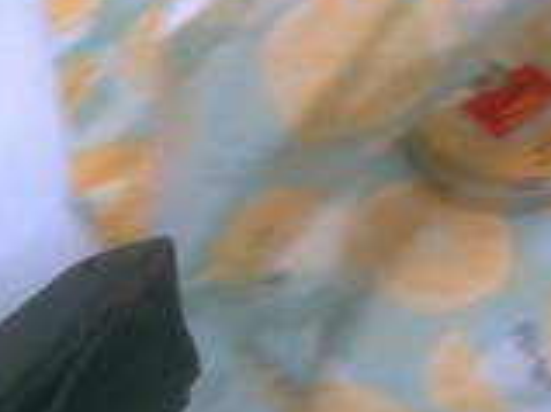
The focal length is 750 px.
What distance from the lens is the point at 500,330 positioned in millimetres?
217

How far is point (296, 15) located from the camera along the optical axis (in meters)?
0.180

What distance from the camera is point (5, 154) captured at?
26.8 cm

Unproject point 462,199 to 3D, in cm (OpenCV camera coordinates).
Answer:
(6.2, -0.2, 24.2)

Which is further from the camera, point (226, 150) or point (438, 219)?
point (438, 219)

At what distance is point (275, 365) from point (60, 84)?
5.19 inches

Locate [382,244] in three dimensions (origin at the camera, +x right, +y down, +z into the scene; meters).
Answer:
(0.035, 0.012, 0.238)

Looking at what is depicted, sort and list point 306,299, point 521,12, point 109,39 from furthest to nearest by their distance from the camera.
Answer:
1. point 109,39
2. point 306,299
3. point 521,12

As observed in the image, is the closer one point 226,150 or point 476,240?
point 226,150

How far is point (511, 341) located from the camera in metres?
0.215

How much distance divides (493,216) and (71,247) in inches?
5.22

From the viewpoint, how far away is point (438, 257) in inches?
9.16

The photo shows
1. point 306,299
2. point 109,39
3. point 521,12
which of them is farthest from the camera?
point 109,39

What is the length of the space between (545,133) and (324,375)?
0.111m

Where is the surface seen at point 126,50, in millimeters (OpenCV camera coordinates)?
(-50, -55, 282)

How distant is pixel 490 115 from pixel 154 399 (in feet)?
0.587

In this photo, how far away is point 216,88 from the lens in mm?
182

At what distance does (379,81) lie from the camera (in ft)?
0.582

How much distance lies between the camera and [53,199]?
25.6 centimetres

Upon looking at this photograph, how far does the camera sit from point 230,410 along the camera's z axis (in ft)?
0.673

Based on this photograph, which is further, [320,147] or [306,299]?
[306,299]

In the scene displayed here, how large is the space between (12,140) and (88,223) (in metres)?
0.047

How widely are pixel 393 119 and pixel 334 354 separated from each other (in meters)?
0.071
